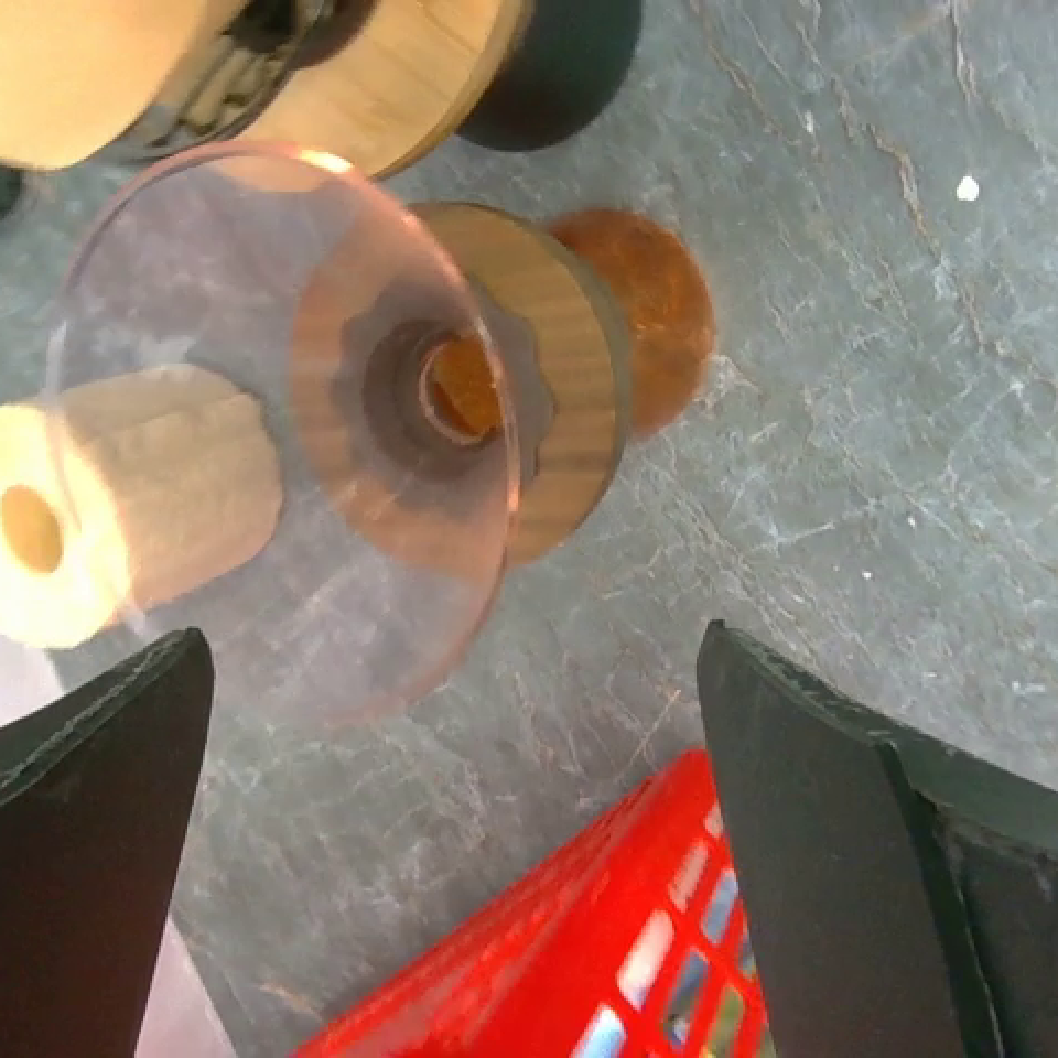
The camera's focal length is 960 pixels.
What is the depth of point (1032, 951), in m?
0.062
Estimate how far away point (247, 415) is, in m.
0.242
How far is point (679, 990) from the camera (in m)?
0.276
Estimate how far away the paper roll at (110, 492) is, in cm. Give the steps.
Physical size ≈ 5.2 cm
Endpoints: (76, 389), (147, 604)
Size in the image = √((147 − 76)² + (604 − 389)²) = 226 px
Distance from the camera = focal length × physical size / size in the image = 960 × 5.2 / 226 = 22.1 cm
